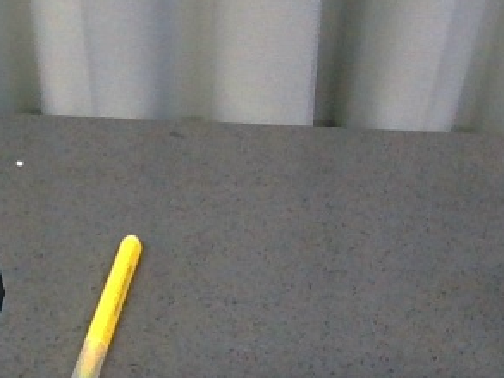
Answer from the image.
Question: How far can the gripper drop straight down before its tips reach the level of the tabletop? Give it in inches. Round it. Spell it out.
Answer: Ten inches.

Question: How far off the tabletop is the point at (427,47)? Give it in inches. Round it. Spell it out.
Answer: Four inches.

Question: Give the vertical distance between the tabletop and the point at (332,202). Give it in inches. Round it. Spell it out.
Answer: Zero inches.

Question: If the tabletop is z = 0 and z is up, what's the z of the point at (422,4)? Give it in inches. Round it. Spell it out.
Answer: Five inches.

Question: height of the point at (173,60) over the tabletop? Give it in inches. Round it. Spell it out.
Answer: Two inches.

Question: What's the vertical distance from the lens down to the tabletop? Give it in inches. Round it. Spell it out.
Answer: Thirteen inches.

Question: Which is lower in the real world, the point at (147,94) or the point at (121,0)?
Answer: The point at (147,94).

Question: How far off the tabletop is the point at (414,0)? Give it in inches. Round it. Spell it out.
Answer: Five inches.

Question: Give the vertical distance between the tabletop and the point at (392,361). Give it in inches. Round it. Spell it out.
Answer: Zero inches.

